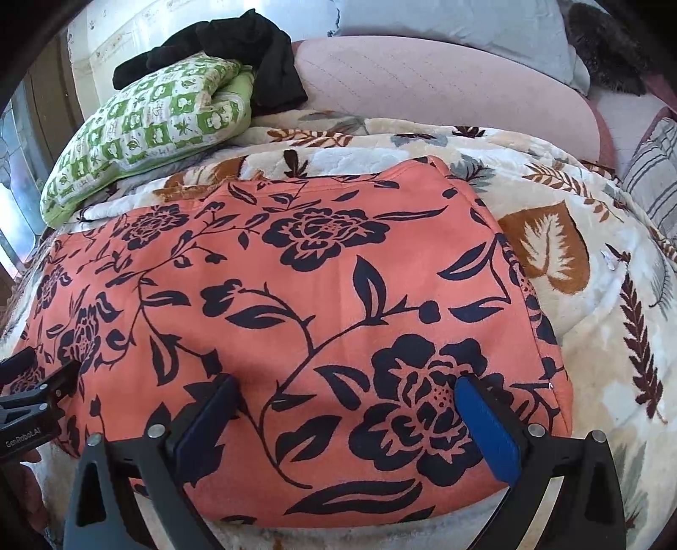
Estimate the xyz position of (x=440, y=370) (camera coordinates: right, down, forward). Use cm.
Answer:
(4.2, 3.1, 10.4)

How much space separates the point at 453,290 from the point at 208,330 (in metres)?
0.118

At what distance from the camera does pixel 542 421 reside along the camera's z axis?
0.253 feet

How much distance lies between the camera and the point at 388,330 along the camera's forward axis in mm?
115

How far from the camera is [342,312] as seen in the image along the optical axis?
11.9 cm

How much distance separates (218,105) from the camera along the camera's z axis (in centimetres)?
27.4

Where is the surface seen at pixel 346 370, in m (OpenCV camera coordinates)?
(0.001, 0.030, 0.106)

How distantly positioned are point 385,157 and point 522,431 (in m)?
0.275

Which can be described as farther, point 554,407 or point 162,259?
point 162,259

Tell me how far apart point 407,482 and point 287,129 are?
0.460m

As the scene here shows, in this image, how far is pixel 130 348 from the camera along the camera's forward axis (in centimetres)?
10.3

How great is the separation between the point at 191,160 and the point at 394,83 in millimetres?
358

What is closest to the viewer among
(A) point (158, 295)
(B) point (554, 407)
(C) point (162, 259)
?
(B) point (554, 407)

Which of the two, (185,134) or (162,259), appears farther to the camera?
(185,134)

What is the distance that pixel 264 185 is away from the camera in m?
0.223

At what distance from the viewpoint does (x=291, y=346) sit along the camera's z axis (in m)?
0.110

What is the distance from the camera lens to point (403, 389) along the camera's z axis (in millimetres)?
103

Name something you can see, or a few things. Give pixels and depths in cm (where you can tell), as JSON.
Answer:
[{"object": "pink cushion", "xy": [444, 89], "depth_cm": 30.1}, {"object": "black garment", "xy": [254, 47]}, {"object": "cream blanket", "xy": [593, 339]}]
